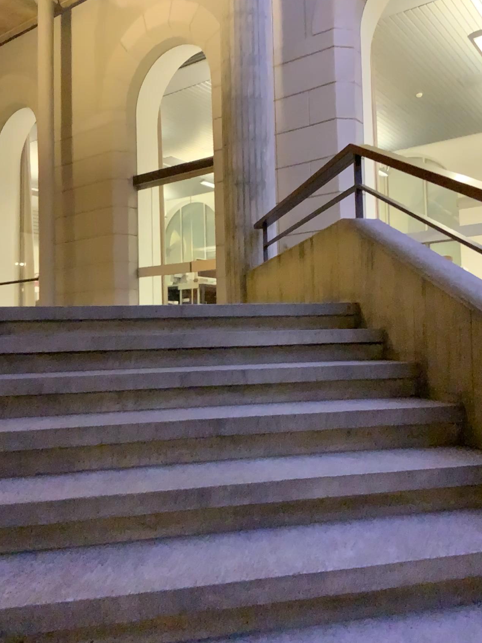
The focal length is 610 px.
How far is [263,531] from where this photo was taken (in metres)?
1.82

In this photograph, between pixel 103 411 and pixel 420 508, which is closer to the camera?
pixel 420 508

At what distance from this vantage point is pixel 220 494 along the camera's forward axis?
6.14ft

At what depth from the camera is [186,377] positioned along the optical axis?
2504mm

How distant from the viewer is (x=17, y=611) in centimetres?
142

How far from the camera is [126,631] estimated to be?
1.50m

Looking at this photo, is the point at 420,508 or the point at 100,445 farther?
the point at 100,445

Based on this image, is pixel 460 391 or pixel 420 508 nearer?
pixel 420 508

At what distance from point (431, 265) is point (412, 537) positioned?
1.30m

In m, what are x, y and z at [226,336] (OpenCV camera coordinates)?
(-0.07, 0.08, 3.01)

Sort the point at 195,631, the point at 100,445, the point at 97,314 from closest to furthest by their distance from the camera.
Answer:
1. the point at 195,631
2. the point at 100,445
3. the point at 97,314

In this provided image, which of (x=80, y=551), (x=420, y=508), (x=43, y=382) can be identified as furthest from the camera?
(x=43, y=382)

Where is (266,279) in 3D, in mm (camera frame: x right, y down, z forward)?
(202, -331, 4833)

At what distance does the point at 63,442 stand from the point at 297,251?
269 centimetres

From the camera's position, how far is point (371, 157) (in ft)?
10.5

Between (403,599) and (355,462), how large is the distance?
451 millimetres

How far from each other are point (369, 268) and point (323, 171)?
44.3 inches

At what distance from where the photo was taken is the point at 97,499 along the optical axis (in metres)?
1.78

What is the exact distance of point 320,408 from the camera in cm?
237

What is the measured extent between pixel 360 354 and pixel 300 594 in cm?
150

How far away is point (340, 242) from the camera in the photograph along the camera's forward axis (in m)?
3.60

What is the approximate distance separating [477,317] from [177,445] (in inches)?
47.5

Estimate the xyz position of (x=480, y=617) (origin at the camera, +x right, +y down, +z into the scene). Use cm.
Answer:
(62, 76, 160)
